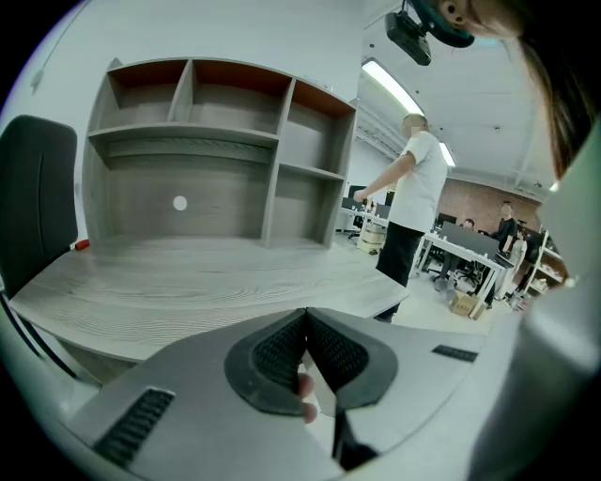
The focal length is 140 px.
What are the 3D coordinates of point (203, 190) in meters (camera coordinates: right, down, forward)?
(-0.342, -0.170, 0.422)

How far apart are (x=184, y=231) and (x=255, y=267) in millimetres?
341

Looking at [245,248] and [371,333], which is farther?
[245,248]

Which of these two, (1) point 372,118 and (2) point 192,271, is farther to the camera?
(1) point 372,118

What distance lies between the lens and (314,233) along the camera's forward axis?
654mm

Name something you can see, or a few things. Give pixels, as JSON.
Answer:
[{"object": "dark chair", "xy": [33, 196]}]

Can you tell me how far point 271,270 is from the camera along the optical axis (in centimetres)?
34.3

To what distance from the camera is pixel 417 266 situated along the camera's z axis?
2369 millimetres

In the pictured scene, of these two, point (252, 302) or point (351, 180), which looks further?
point (351, 180)

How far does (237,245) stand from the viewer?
443mm

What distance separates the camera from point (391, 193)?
230.7 centimetres

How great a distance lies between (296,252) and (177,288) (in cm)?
34.6

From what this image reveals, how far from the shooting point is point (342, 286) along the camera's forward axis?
325mm

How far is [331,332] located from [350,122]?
639 mm

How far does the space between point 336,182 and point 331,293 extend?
417 mm

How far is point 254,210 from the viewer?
0.522m

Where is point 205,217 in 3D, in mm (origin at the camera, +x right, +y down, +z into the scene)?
(-349, -78, 454)

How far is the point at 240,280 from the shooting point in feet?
0.926
